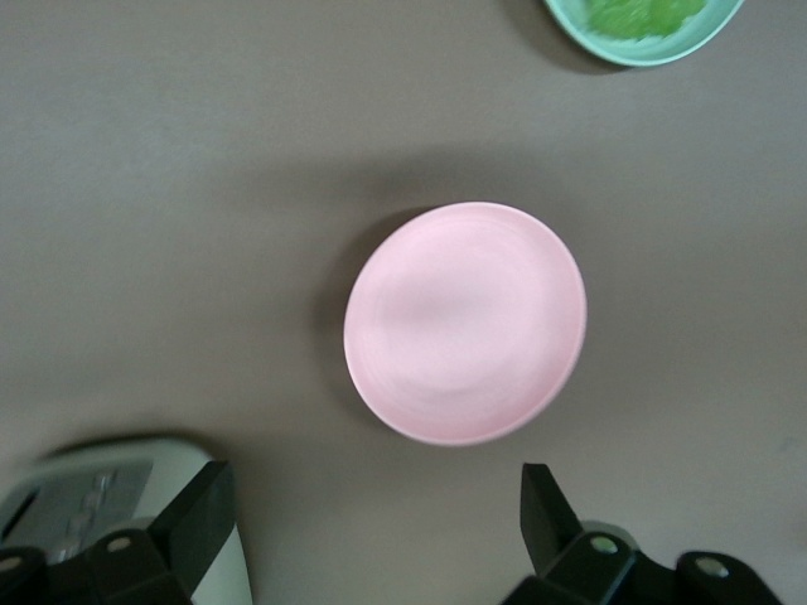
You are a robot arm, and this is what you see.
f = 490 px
Is the pink plate or is the toaster the farther one from the camera? -> That's the pink plate.
Looking at the pink plate, how wide is it (m)? No need to be exact. -> I'd say 0.20 m.
